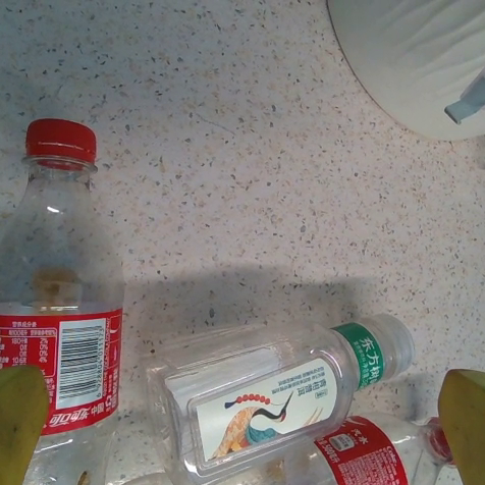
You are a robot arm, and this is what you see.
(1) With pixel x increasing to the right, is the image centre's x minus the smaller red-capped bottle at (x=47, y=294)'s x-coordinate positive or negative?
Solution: positive
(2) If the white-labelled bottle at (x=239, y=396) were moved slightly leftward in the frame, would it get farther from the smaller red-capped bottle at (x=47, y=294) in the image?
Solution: no
